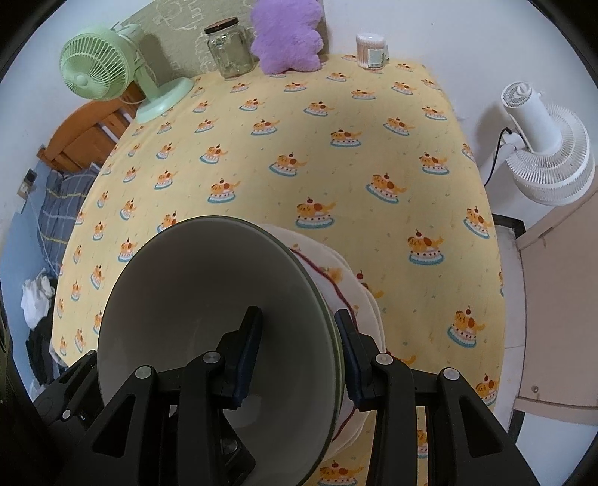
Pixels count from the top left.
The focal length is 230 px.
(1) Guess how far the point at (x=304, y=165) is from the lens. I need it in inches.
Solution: Roughly 9.9 in.
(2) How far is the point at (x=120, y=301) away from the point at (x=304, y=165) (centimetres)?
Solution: Roughly 22.6 cm.
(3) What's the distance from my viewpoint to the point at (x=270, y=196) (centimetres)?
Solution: Roughly 24.3 cm.
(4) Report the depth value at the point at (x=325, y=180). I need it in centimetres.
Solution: Roughly 23.9 cm.
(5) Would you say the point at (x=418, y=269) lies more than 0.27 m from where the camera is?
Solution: Nope.
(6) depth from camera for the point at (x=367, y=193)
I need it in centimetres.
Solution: Roughly 22.6 cm.
